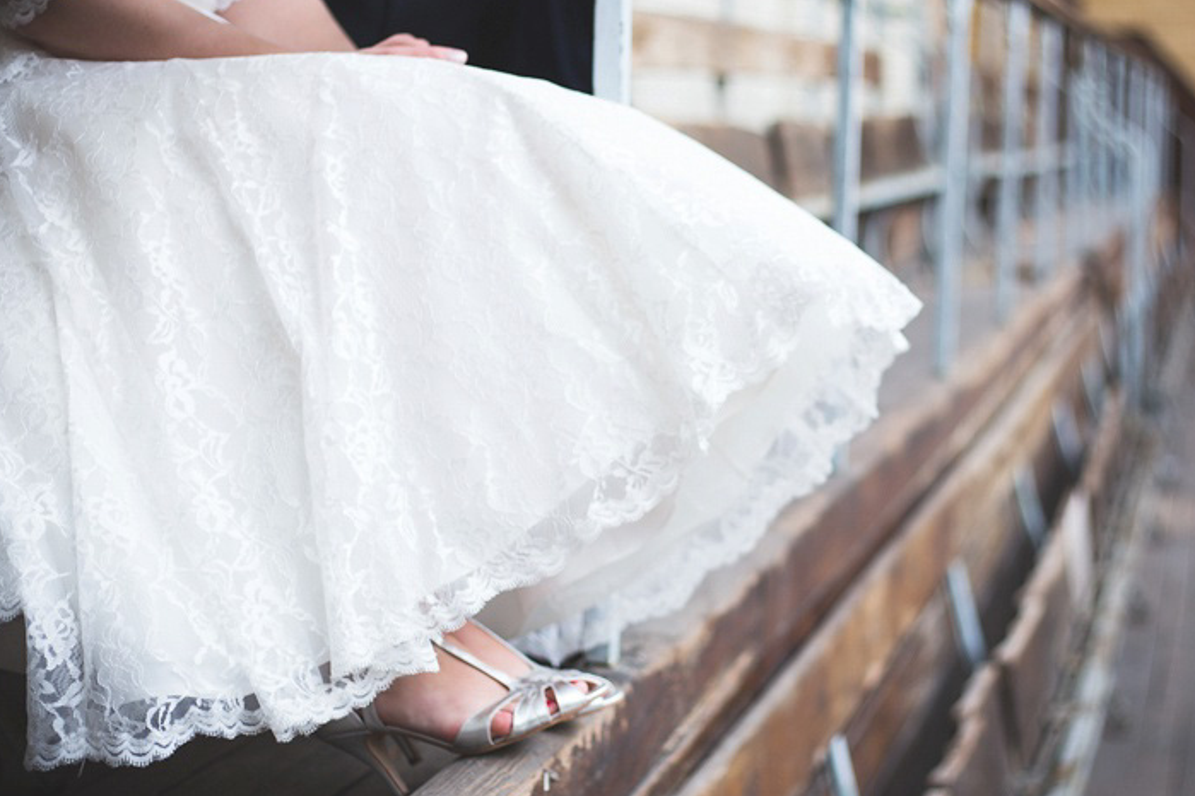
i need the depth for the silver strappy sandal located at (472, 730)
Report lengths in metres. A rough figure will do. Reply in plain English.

Around 1.6 m.

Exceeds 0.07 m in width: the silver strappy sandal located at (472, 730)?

Yes.

